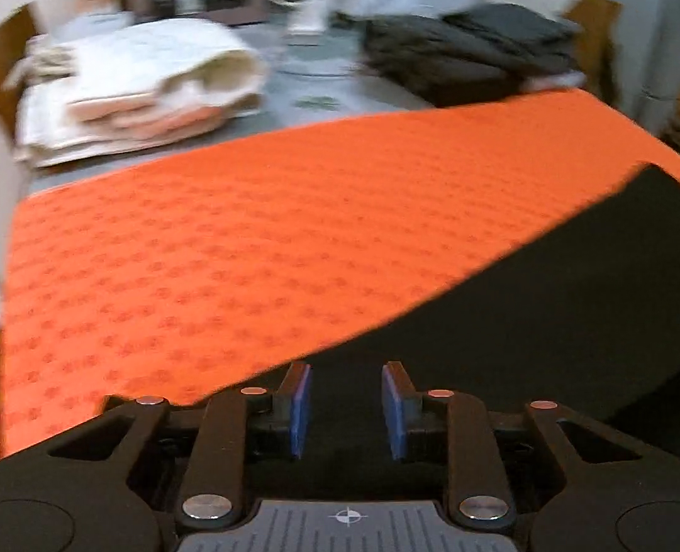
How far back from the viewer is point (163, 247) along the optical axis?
0.356 meters

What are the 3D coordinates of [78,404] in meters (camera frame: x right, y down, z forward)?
(-0.161, 0.080, 0.251)

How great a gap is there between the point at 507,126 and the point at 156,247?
0.428 meters

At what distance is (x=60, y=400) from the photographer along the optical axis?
0.821ft

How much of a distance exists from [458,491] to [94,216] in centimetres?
40.4

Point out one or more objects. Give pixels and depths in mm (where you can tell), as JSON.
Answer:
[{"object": "long dark band", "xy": [574, 298]}, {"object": "orange patterned cloth", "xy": [241, 249], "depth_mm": 359}]

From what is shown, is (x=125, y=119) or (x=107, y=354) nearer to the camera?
(x=107, y=354)

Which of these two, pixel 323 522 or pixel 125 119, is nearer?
pixel 323 522

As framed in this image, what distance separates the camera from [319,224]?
0.383m

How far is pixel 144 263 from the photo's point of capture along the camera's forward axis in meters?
0.341

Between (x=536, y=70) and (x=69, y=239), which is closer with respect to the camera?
(x=69, y=239)

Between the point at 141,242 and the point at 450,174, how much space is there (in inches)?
11.48

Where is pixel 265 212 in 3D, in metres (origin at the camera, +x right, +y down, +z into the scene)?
(-0.063, -0.053, 0.392)

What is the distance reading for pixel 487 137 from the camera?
1.668 feet

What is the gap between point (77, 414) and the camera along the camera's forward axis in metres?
0.246

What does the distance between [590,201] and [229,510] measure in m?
0.430

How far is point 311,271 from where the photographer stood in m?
0.343

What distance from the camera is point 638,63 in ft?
3.652
